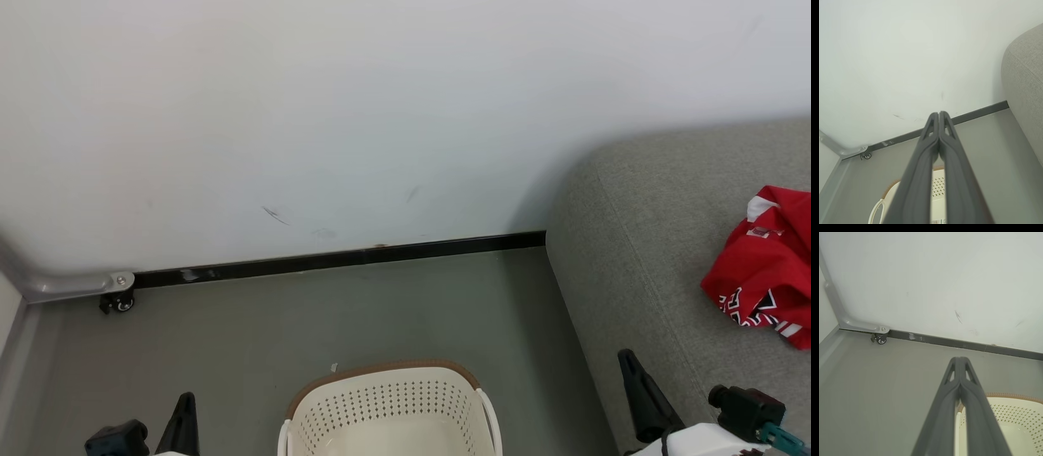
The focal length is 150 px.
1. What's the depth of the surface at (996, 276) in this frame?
18.8 inches
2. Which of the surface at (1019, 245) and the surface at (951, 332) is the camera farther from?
the surface at (951, 332)
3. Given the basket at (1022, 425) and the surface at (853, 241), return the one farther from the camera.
the surface at (853, 241)
